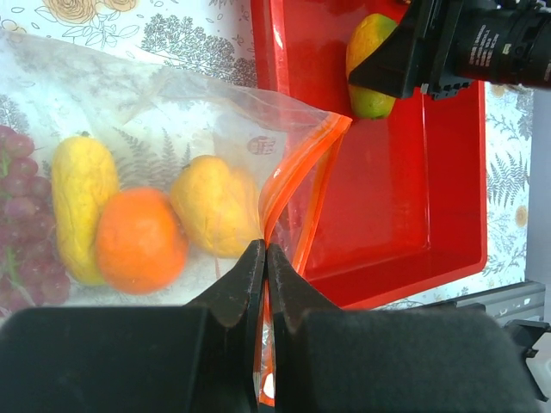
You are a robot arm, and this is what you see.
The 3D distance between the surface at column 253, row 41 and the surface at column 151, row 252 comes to 0.244m.
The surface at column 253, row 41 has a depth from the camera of 0.352m.
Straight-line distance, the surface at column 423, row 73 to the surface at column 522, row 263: 0.501m.
